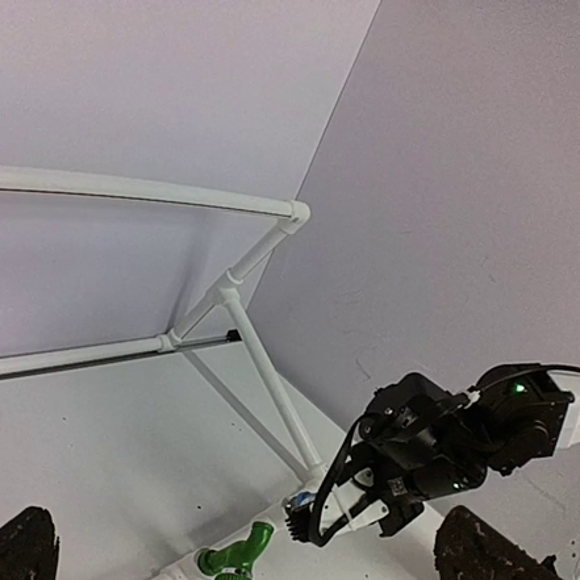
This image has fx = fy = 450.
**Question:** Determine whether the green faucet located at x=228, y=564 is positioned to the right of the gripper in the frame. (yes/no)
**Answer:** No

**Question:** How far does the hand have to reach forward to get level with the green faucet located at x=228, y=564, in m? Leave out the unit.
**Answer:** 0.163

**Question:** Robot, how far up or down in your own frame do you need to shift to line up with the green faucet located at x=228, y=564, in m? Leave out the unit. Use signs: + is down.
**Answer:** +0.278

